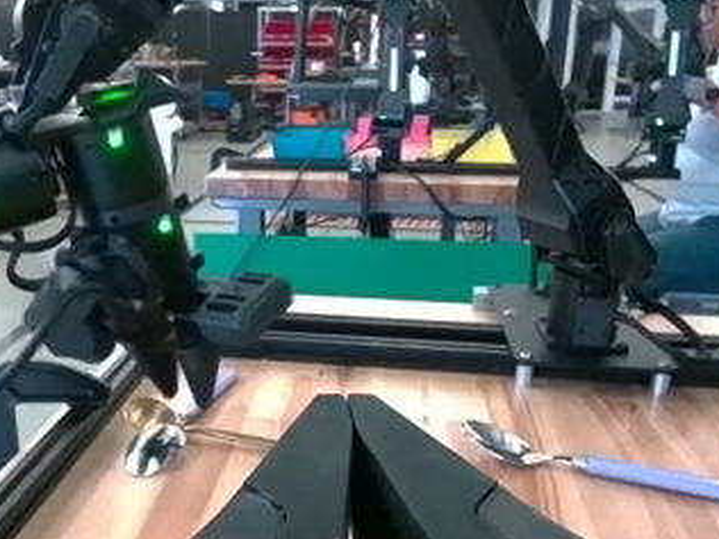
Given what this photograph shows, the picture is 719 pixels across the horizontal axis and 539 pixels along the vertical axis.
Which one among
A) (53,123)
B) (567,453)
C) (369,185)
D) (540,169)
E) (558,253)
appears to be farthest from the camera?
(369,185)

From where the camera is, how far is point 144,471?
45.9 cm

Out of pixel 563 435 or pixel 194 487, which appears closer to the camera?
pixel 194 487

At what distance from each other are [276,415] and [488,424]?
154mm

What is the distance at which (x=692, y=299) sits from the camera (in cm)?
171.1

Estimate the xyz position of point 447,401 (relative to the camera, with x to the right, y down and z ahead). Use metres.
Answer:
(0.067, 0.104, 0.583)

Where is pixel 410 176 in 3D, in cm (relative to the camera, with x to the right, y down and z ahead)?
(11.0, -20.7, 168.7)

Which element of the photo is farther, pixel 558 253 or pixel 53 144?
pixel 558 253

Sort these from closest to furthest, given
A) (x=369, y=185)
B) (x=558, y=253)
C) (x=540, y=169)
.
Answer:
(x=540, y=169), (x=558, y=253), (x=369, y=185)

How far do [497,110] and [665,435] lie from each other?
263mm

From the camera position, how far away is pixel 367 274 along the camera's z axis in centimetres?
155.3

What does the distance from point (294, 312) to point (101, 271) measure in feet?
1.049

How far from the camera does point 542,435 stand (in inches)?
21.15

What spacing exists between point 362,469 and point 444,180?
162.0 centimetres

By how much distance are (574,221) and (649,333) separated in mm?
169

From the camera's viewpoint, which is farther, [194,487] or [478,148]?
[478,148]

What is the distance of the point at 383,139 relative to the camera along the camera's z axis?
5.879 ft

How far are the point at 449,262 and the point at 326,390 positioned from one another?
0.922 m

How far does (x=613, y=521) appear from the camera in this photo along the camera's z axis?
439mm

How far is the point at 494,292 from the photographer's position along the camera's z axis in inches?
30.84

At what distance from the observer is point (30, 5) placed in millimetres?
370

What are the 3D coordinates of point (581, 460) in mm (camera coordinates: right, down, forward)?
(144, 126, 494)

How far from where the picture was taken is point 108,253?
1.359ft
